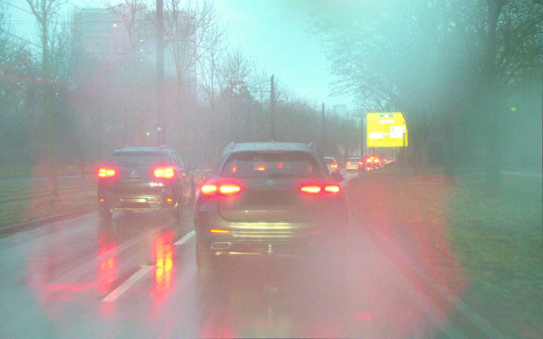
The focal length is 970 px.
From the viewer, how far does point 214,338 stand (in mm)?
10807

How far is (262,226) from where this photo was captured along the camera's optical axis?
10878 mm

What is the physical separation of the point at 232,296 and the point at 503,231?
24.3 feet

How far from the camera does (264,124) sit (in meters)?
10.9

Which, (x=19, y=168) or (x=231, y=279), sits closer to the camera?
(x=231, y=279)

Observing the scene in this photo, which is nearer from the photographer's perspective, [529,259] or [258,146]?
[258,146]

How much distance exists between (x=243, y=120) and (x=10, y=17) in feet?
124

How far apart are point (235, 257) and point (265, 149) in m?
1.24

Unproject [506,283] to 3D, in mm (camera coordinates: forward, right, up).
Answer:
(9974, 2443, -1203)

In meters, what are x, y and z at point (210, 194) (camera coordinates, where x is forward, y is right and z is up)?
(10.95, -0.67, -0.32)

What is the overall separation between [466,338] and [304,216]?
327cm

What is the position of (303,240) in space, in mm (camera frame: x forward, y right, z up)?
(10816, 376, -828)

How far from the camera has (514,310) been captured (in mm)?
8317

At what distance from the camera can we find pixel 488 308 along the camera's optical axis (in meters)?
8.42

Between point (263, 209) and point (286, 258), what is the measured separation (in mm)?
605

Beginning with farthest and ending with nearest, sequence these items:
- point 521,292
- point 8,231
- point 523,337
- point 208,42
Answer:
point 208,42
point 8,231
point 521,292
point 523,337

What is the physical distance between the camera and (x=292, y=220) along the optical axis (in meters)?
10.8

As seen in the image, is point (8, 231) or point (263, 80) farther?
point (8, 231)

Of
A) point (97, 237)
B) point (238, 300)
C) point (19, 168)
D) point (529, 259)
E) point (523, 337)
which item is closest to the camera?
point (523, 337)

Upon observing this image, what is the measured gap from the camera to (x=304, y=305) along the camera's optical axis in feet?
35.3

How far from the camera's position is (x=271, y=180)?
10.9m

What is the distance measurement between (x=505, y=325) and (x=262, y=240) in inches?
148

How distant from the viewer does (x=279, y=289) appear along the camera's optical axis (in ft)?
35.5
